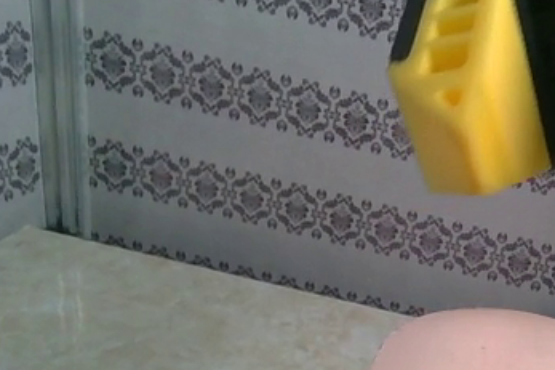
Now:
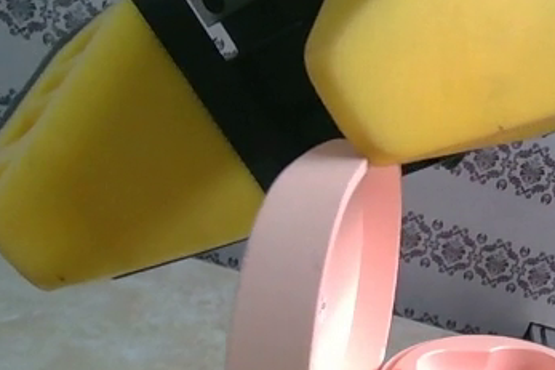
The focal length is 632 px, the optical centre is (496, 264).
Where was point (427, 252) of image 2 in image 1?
[494, 265]
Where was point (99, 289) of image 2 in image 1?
[190, 316]
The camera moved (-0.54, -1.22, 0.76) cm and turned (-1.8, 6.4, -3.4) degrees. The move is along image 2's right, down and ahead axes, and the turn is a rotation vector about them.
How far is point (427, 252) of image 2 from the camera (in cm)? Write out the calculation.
Match in image 1: (494, 265)
Lens distortion: small
Without the rotation = (494, 265) rotated by (1.8, -6.4, 3.4) degrees = (424, 243)
Disparity in y = 243 − 252 = -9 px, too small to triangulate
Estimated depth ≈ 81.7 cm
